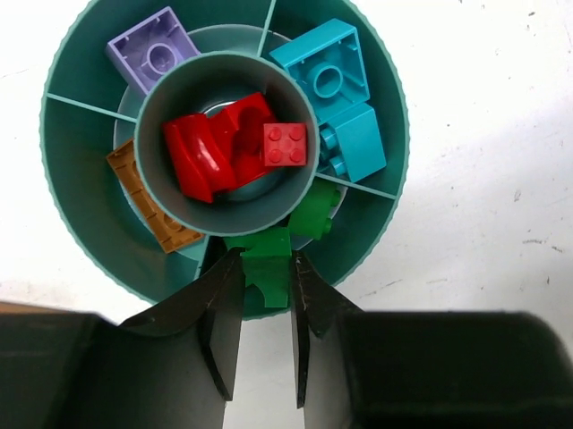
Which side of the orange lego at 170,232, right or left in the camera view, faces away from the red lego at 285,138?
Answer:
left
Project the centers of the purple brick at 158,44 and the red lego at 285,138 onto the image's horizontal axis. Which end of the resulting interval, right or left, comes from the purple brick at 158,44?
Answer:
left
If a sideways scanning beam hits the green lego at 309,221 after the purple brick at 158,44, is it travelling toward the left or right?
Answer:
right
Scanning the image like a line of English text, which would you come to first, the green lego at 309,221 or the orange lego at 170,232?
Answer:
the orange lego
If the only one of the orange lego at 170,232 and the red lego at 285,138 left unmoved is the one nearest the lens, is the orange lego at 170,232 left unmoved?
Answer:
no
